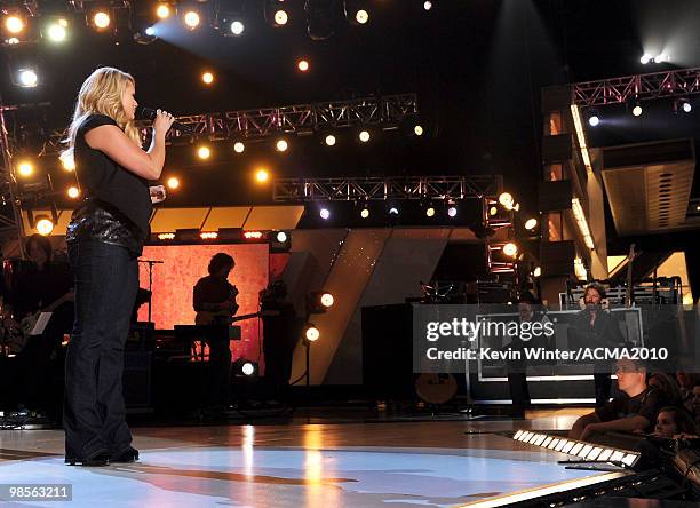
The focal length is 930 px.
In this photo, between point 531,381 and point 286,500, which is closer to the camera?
point 286,500

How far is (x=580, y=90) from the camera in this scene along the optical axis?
15906 millimetres

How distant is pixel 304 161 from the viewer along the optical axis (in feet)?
51.5

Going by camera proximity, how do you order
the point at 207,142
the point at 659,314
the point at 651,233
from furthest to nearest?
the point at 651,233 → the point at 207,142 → the point at 659,314

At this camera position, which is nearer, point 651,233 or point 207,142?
point 207,142

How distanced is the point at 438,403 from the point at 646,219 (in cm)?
1915

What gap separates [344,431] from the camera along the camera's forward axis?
5.46m

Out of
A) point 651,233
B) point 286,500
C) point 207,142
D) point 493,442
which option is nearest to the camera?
point 286,500

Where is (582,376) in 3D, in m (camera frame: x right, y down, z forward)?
(2.30, 1.21, 9.18)

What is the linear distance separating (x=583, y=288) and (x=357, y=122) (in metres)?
5.53

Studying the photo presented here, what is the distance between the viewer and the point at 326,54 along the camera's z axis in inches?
601

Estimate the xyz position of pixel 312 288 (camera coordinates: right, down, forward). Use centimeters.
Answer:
(-54, 51, 1352)

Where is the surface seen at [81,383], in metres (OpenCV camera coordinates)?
(-0.81, 0.39, 2.82)

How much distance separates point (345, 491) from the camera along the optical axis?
232cm

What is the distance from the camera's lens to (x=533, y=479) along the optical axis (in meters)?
2.59

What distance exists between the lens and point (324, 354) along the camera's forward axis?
1318 centimetres

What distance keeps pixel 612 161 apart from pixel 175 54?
32.4 ft

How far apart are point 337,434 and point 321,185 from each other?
33.2ft

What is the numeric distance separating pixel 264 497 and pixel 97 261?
3.34 ft

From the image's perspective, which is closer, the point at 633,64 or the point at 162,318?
the point at 162,318

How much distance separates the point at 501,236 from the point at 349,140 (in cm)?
290

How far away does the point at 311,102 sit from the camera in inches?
597

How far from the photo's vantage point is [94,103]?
2.94 meters
